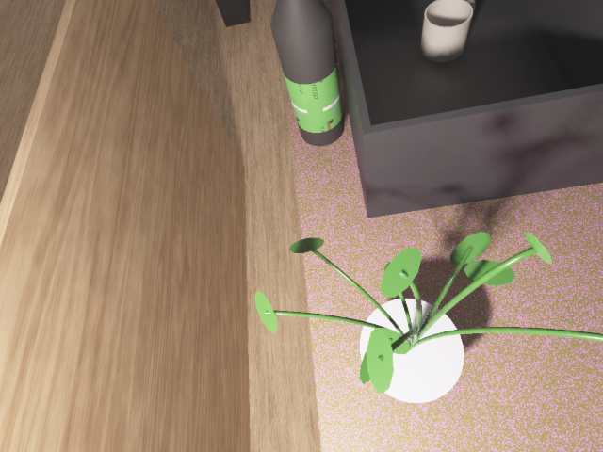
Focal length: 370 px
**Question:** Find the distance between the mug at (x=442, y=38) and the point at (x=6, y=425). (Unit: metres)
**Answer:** 0.875 m

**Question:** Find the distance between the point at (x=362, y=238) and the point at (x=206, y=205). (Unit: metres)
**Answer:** 0.644 m

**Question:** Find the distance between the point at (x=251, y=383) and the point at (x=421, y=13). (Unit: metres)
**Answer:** 1.173 m

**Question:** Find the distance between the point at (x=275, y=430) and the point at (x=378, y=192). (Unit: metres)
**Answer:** 0.956 m

